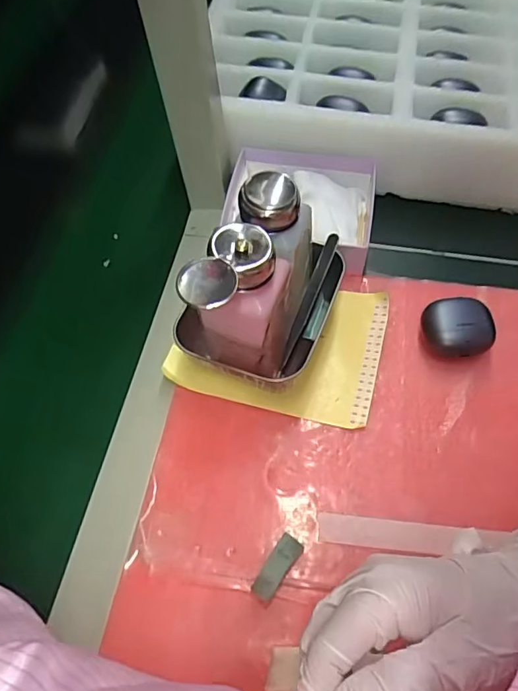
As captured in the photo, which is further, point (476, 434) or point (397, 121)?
point (397, 121)

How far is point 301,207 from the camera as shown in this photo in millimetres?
341

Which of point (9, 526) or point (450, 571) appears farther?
point (9, 526)

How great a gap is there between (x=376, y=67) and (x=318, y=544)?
0.457 meters

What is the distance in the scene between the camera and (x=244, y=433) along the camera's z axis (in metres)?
0.374

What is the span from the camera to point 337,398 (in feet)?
1.256

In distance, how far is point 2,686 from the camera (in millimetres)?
192

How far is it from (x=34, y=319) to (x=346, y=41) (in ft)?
1.803

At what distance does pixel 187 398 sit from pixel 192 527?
9.7 cm

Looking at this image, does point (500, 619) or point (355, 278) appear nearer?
point (500, 619)

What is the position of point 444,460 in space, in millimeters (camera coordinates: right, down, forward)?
(138, 86, 355)

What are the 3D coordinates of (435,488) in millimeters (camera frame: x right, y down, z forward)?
(128, 104, 345)

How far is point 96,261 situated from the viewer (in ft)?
2.354

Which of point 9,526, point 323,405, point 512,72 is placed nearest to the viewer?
point 323,405

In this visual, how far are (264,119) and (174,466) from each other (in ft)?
1.057

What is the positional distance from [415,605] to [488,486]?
171 mm

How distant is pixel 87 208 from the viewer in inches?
26.31

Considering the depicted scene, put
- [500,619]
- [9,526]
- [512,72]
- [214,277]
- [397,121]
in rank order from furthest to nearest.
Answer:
[9,526], [512,72], [397,121], [214,277], [500,619]

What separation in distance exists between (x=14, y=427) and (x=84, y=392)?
0.368ft

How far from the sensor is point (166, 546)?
0.335 meters

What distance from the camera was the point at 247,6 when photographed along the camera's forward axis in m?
0.557

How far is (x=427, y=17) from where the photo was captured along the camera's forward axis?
525mm

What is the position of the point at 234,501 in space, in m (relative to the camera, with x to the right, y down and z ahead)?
(-0.016, 0.110, 0.349)
